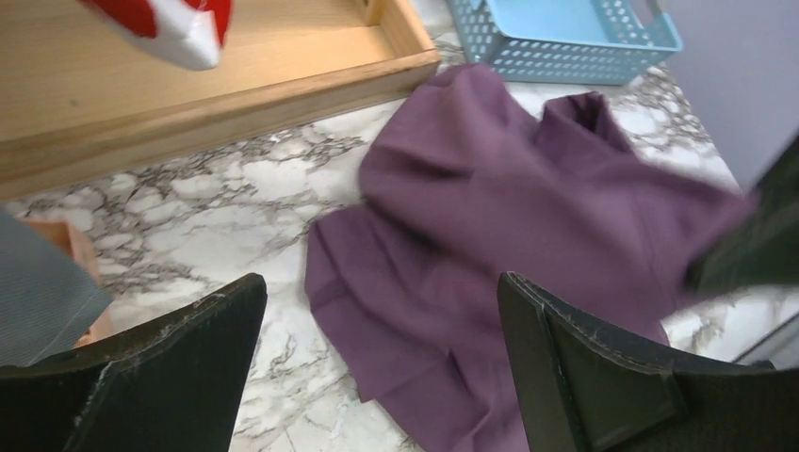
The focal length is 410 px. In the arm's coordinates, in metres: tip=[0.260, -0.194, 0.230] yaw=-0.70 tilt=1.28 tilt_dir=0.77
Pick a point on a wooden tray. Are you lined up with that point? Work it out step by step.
Wooden tray: at (131, 126)
Going straight down, the gripper lands at: (307, 348)
Gap right in the picture ≈ -0.149 m
Gap up in the picture ≈ 0.149 m
Picture right, in the arm's axes = (cos(yaw), sin(yaw)) = (cos(-0.70), sin(-0.70)) = (0.765, -0.644)
Picture up, in the arm's axes = (-sin(yaw), cos(yaw)) = (0.644, 0.765)
Move = gap right × picture right + gap up × picture up = -0.149 × (0.765, -0.644) + 0.149 × (0.644, 0.765) = (-0.018, 0.210) m
Target = tip + move = (0.260, -0.194) + (-0.018, 0.210) = (0.242, 0.016) m
Length of the move = √((-0.018)² + 0.210²) = 0.211 m
Lined up (within 0.02 m)? 0.211 ≥ 0.02, so no
